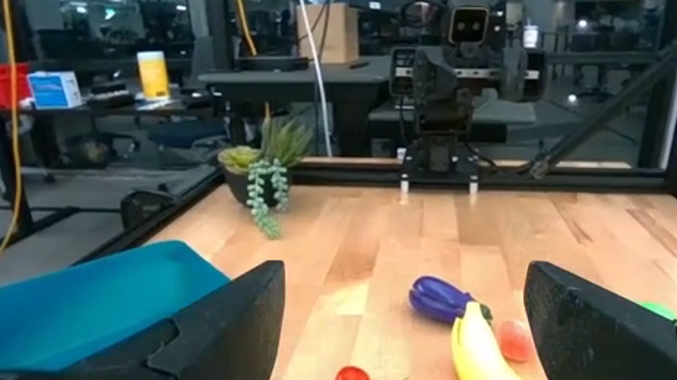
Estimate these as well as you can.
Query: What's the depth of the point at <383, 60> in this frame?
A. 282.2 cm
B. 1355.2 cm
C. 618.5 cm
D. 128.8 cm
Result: D
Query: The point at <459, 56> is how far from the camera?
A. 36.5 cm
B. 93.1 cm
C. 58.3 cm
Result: C
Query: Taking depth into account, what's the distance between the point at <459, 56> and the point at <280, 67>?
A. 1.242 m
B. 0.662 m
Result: B
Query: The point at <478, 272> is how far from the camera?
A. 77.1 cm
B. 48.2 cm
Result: B
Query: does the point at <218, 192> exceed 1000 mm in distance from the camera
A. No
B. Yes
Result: A
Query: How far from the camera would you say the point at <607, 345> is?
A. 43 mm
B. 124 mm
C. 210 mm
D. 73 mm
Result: D
